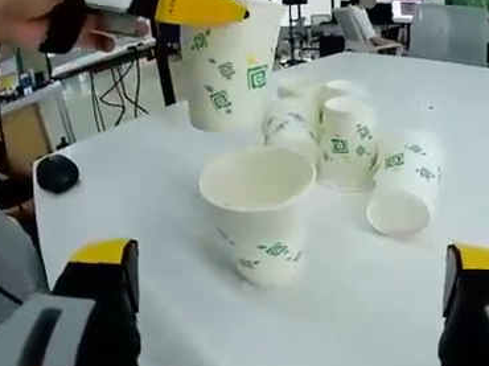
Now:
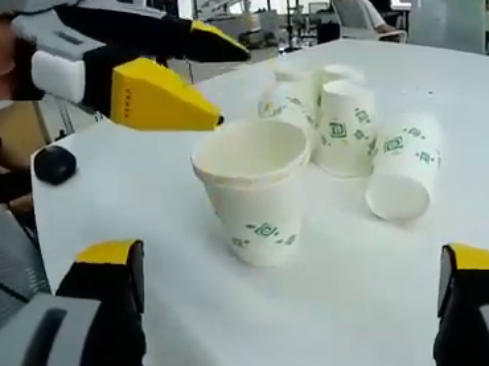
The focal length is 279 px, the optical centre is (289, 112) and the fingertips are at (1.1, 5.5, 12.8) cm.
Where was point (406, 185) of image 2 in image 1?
[406, 201]
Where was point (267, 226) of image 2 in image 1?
[278, 246]
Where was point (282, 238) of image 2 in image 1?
[290, 256]
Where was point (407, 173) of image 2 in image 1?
[408, 189]
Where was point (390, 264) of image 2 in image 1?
[391, 278]
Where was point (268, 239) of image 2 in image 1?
[278, 258]
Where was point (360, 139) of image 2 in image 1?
[361, 155]
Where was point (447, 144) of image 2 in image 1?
[448, 159]
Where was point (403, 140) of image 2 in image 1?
[404, 157]
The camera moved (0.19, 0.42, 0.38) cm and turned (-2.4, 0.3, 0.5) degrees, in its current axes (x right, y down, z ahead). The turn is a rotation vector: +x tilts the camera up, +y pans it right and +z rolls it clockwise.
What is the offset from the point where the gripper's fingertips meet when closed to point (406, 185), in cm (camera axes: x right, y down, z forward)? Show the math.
Same point in image 1: (406, 201)
Lens distortion: too large to triangulate
Estimated depth ≈ 18.7 cm
Right of the camera ≈ 8.5 cm
Down from the camera ≈ 5.3 cm
Offset = (right, down, depth) - fingertips = (8.5, 5.3, 18.7) - (1.1, 5.5, 12.8) = (7.4, -0.2, 5.9) cm
Is that point where the fingertips would close? no
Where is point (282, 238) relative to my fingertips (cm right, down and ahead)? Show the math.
Same point in image 1: (290, 256)
Lens distortion: too large to triangulate
Estimated depth ≈ 16.5 cm
Right of the camera ≈ -0.5 cm
Down from the camera ≈ 8.0 cm
Offset = (right, down, depth) - fingertips = (-0.5, 8.0, 16.5) - (1.1, 5.5, 12.8) = (-1.6, 2.5, 3.7) cm
Is that point where the fingertips would close? no
